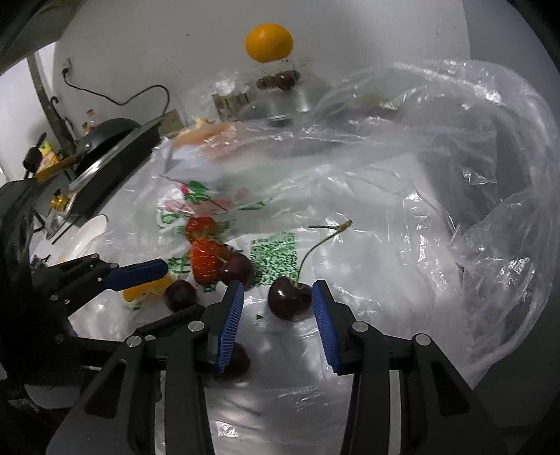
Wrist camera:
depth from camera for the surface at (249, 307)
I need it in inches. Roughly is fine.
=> 6 in
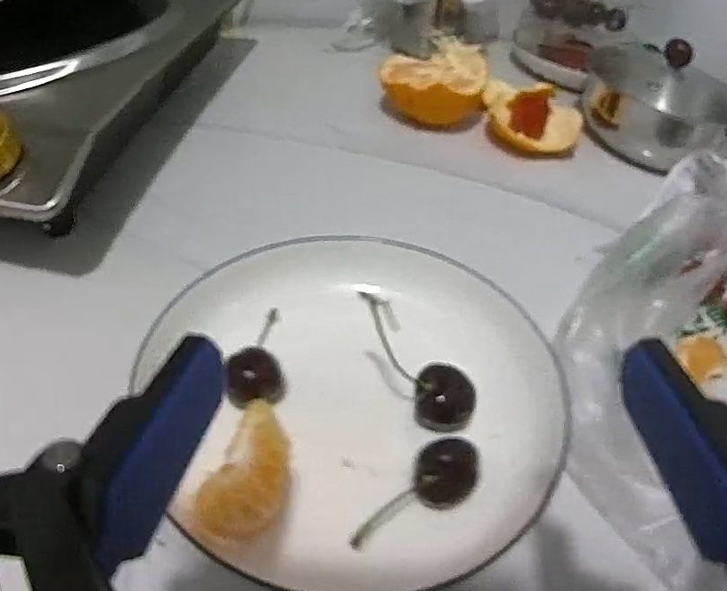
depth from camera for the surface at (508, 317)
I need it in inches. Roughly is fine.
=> 10 in
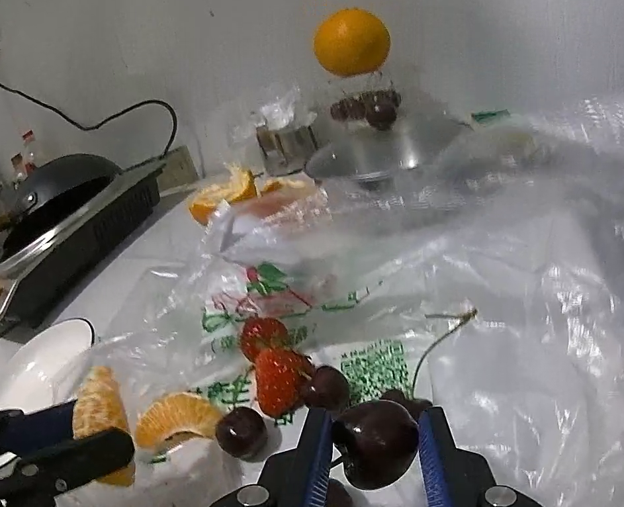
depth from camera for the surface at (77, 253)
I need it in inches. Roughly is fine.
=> 21 in
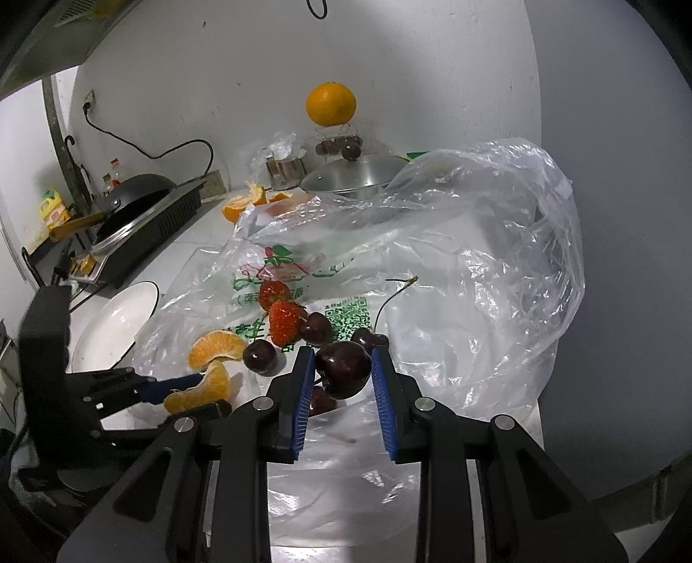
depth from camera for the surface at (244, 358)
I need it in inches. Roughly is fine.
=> 8 in
